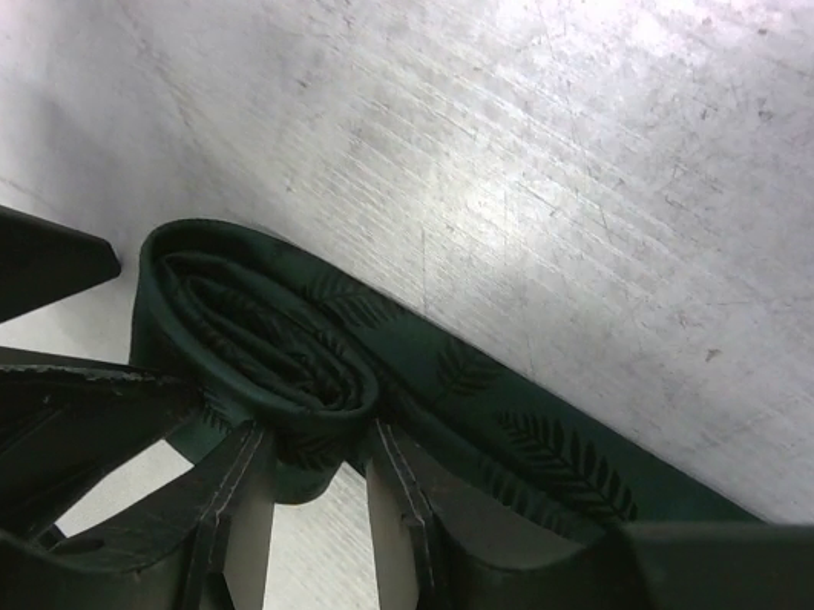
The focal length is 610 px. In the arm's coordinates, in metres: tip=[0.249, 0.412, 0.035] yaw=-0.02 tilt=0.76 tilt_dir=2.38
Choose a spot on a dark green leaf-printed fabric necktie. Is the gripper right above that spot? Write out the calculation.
Dark green leaf-printed fabric necktie: at (292, 345)
Where the gripper would land: (310, 426)
Gap right in the picture ~ -0.014 m
Gap up in the picture ~ 0.015 m
Picture right, in the arm's axes = (cos(yaw), sin(yaw)) = (cos(-0.02), sin(-0.02)) = (1.000, -0.020)
Picture up, in the arm's axes = (-sin(yaw), cos(yaw)) = (0.020, 1.000)
Move = gap right * picture right + gap up * picture up = -0.014 * (1.000, -0.020) + 0.015 * (0.020, 1.000) = (-0.014, 0.015) m
Target = tip + move = (0.249, 0.412) + (-0.014, 0.015) = (0.235, 0.427) m
Distance to move = sqrt((-0.014)**2 + 0.015**2) = 0.021 m
Lined up (within 0.02 m)? 0.021 >= 0.02, so no
